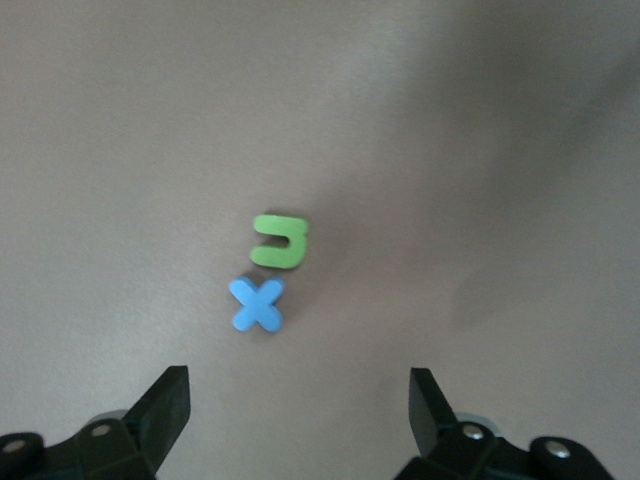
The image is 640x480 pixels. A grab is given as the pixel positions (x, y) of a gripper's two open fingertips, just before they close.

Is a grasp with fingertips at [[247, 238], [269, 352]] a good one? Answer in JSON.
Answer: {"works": false, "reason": "blocked"}

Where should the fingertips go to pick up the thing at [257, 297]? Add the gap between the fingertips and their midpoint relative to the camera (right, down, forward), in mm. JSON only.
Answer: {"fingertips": [[206, 263], [310, 340]], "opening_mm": 61, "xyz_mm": [-30, 27, 183]}

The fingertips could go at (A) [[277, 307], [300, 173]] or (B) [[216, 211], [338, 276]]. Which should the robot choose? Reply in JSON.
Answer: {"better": "B", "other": "blocked"}

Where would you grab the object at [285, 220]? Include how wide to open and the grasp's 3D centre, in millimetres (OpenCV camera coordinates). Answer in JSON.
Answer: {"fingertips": [[232, 238], [331, 243]], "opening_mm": 46, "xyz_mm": [-19, -2, 179]}

